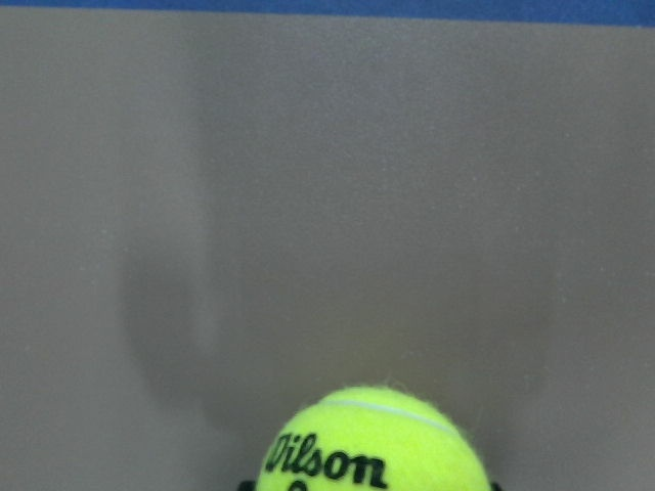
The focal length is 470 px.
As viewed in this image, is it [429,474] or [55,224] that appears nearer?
[429,474]

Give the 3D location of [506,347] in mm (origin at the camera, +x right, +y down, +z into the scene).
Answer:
(64, 37, 170)

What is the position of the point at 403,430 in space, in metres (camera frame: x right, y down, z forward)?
(0.020, 0.049, 0.123)

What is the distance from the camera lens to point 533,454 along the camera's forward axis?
0.174 meters

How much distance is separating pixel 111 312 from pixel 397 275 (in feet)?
0.345

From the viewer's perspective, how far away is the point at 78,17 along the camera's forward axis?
0.534 feet

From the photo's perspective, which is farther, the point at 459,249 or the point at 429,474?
the point at 459,249

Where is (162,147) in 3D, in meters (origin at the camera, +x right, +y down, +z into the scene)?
(-0.058, -0.034, 0.166)

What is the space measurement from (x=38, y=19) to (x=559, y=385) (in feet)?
0.741

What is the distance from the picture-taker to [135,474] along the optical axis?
179 mm

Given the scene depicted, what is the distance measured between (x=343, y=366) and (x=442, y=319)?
40 mm

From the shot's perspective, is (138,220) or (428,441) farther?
(138,220)

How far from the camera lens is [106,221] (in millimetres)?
169

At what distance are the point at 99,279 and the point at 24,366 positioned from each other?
4.5cm

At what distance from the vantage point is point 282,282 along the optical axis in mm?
170

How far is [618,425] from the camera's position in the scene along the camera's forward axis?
172mm

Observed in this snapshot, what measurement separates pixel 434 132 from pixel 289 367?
9.9 centimetres

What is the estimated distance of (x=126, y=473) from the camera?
0.179 meters

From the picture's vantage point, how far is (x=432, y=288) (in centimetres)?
16.9

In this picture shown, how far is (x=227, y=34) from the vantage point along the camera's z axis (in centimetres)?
16.2

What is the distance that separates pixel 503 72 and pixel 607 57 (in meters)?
0.035
